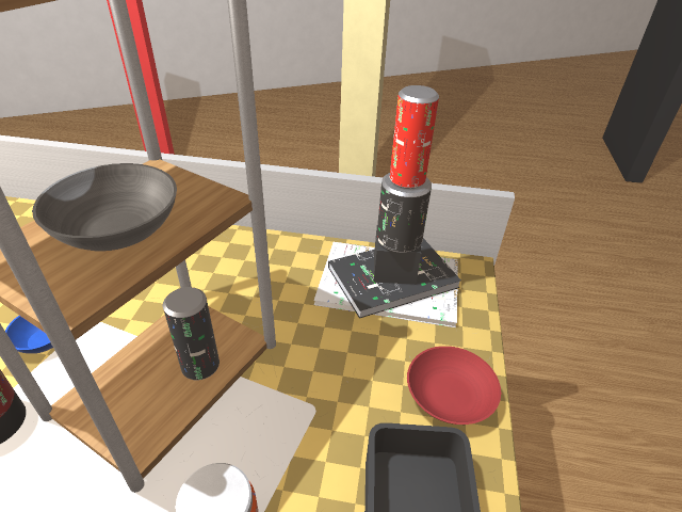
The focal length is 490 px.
<question>Seen from the camera, which is farther off, the spot at (336, 293) or the bowl seen at (454, 385)?
(A) the bowl seen at (454, 385)
(B) the spot at (336, 293)</question>
<answer>(B)</answer>
<question>Looking at this photo, what's the depth of the book seen at (390, 294)?
(A) 79.7 cm
(B) 23.8 cm
(C) 43.5 cm</question>
<answer>(A)</answer>
<question>Depth to the can seen at (412, 136), please.
(A) 27.6 cm
(B) 65.1 cm
(C) 42.4 cm</question>
<answer>(B)</answer>
<question>How far back from the lens is the spot at (621, 169)?
(A) 95.7 cm
(B) 155.1 cm
(C) 251.4 cm</question>
<answer>(C)</answer>
<question>Which sits in front relative to the camera, the spot at (407, 240) or the spot at (301, 136)?
(A) the spot at (407, 240)
(B) the spot at (301, 136)</question>
<answer>(A)</answer>
<question>Depth to the spot at (119, 382), please.
(A) 340.2 cm
(B) 198.2 cm
(C) 67.3 cm
(D) 115.5 cm</question>
<answer>(C)</answer>
<question>The spot at (419, 402) or the spot at (155, 117), which one's closer?
(A) the spot at (155, 117)
(B) the spot at (419, 402)</question>
<answer>(B)</answer>
